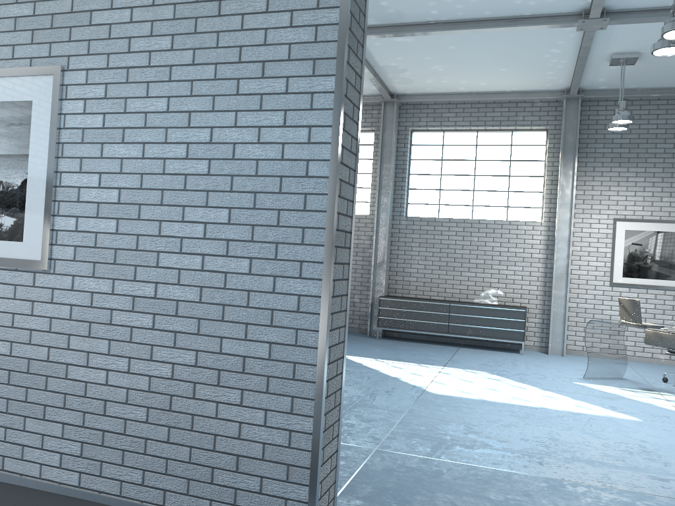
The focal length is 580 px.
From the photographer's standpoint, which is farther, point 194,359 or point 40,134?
point 40,134

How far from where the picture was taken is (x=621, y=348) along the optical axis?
7.14 metres

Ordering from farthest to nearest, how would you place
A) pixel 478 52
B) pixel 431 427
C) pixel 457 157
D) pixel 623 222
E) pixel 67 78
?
1. pixel 457 157
2. pixel 623 222
3. pixel 478 52
4. pixel 431 427
5. pixel 67 78

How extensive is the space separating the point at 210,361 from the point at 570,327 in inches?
299

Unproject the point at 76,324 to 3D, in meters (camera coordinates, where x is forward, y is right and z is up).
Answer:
(2.83, -1.26, -0.35)

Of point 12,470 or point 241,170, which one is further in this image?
point 12,470

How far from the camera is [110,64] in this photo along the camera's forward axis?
2808 millimetres

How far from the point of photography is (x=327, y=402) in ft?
8.26

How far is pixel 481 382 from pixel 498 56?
4186 millimetres

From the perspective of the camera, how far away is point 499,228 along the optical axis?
9288mm

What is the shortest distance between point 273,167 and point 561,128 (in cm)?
742

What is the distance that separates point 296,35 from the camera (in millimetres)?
2514

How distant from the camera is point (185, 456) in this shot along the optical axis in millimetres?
2624

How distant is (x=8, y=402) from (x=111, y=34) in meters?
1.89

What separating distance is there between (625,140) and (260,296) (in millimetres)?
7998

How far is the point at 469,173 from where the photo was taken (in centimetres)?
965

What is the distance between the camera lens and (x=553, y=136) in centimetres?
908

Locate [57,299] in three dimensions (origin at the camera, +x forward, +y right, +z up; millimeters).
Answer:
(2865, -1371, -228)

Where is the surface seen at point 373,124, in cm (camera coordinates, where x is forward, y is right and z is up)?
(996, 61, 219)

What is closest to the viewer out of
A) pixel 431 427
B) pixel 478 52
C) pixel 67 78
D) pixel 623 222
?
pixel 67 78

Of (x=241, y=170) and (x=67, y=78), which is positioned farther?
(x=67, y=78)

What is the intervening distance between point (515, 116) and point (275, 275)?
775 centimetres

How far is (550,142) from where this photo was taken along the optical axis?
908 centimetres
